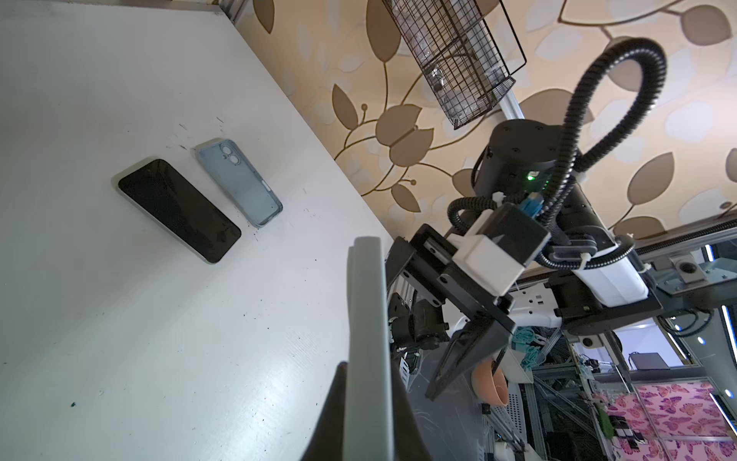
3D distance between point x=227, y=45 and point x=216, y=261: 45.8 centimeters
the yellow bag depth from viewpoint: Yellow bag not visible
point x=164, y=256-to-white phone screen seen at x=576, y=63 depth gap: No white phone screen in view
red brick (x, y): Red brick not visible
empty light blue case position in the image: x=239, y=181
